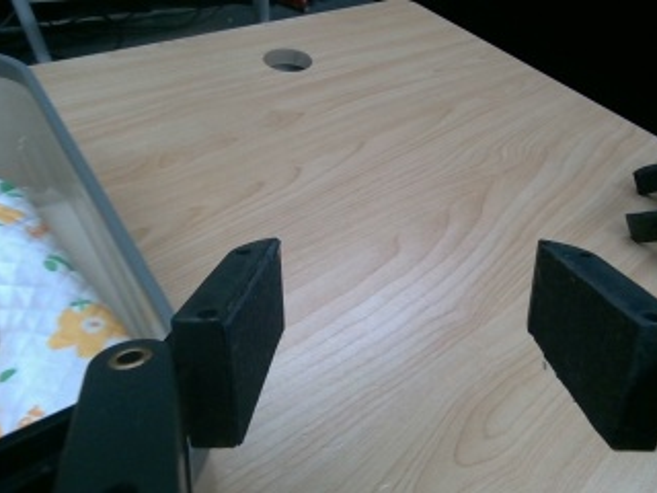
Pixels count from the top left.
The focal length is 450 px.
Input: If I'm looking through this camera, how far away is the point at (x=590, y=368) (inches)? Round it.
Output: 3 inches
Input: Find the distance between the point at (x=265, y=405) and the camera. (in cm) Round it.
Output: 22 centimeters
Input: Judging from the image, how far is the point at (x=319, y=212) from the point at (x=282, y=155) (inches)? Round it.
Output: 3 inches
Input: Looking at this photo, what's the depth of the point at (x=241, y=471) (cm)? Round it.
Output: 20 centimeters
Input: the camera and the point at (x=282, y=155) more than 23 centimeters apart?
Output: yes
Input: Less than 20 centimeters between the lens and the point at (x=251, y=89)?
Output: no
